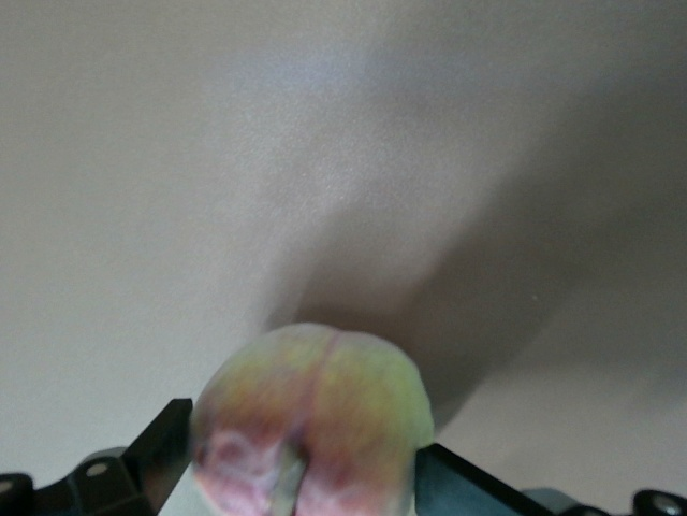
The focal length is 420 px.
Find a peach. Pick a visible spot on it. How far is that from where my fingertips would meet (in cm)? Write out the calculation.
Where the fingertips would meet: pixel (318, 411), depth ~ 16.4 cm
Peach: pixel (311, 424), depth ~ 11.8 cm
Ahead = object depth - fingertip depth = 11.8 - 16.4 = -4.6 cm
Right of the fingertips ~ 0.1 cm
Down from the fingertips ~ -1.3 cm
Total distance = sqrt(ahead**2 + right**2 + down**2) = sqrt((-4.6)**2 + 0.1**2 + (-1.3)**2) = 4.8 cm
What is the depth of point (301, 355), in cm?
13.3
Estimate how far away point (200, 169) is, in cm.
15.9
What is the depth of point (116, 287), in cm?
18.7
